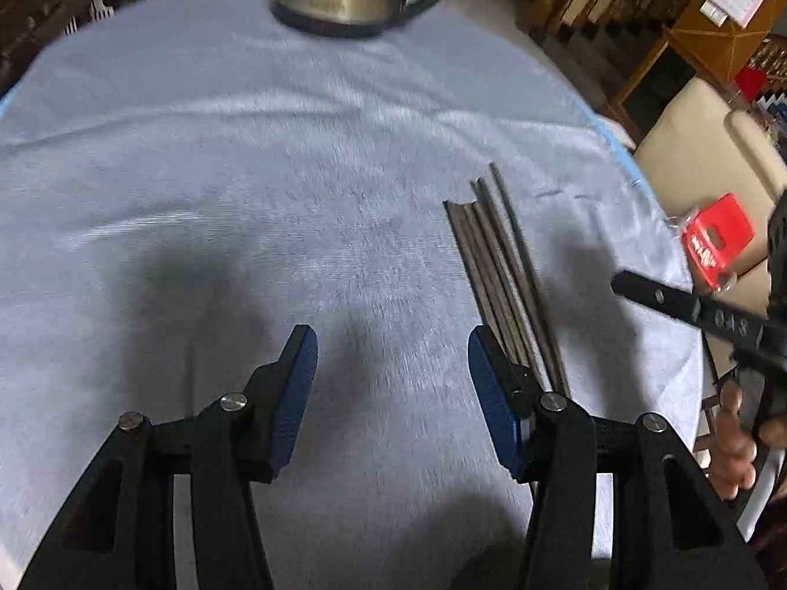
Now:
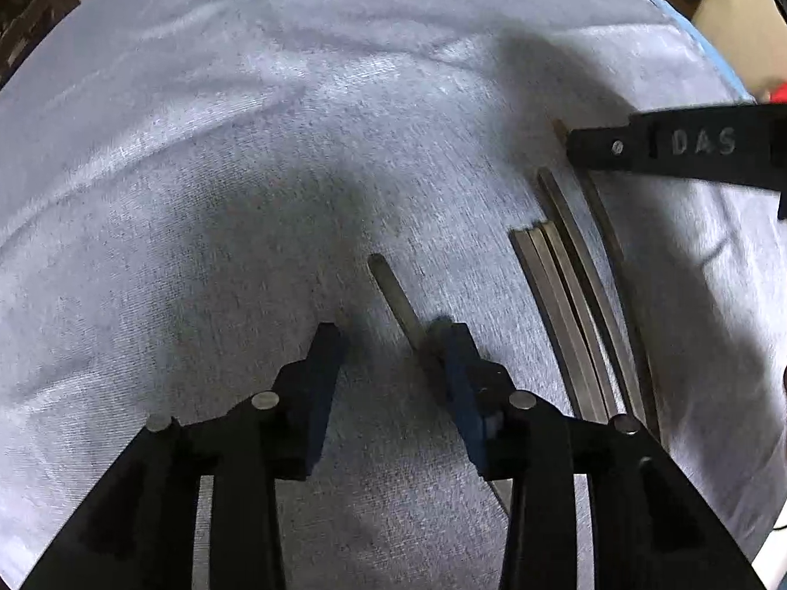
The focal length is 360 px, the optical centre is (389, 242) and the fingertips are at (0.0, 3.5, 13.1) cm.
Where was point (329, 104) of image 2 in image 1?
[373, 123]
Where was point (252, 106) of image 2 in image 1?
[329, 110]
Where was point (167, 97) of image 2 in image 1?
[276, 86]
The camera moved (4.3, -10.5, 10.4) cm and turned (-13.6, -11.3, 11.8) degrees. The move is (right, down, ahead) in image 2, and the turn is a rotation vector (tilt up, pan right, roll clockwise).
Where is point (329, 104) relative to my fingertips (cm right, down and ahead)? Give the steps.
Same point in image 1: (373, 123)
Lens distortion: small
With the camera's turn undone = (373, 123) rotated by (13.6, 11.3, -11.8) degrees = (410, 17)
Disparity in y = 17 - 104 = -87 px
Pixels from centre = 17 - 242 = -225 px
Depth = (focal length * move down - pixels from centre * move ahead) / disparity = (360 * (-10.5) - (-225) * 10.4) / (-87) = (-3780 - (-2340)) / (-87) = -1440 / (-87) = 16.6 cm
Right of the camera ≈ -2.9 cm
Down from the camera ≈ -6.8 cm
Offset = (right, down, depth) - fingertips = (-2.9, -6.8, 16.6) - (0.0, 3.5, 13.1) = (-2.9, -10.3, 3.5) cm
Would the fingertips close on that exact spot? no
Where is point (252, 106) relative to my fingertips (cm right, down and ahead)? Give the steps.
Same point in image 1: (329, 110)
Lens distortion: significant, but it mostly cancels in the depth
With the camera's turn undone = (329, 110) rotated by (13.6, 11.3, -11.8) degrees = (360, 16)
Disparity in x = 360 - 252 = 108 px
Pixels from centre = 360 - 389 = -29 px
Depth = (focal length * move right - pixels from centre * move ahead) / disparity = (360 * 4.3 - (-29) * 10.4) / 108 = (1548 - (-301.6)) / 108 = 1849.6 / 108 = 17.1 cm
Right of the camera ≈ -7.3 cm
Down from the camera ≈ -7.2 cm
Offset = (right, down, depth) - fingertips = (-7.3, -7.2, 17.1) - (0.0, 3.5, 13.1) = (-7.3, -10.7, 4.0) cm
Would the fingertips close on that exact spot? no
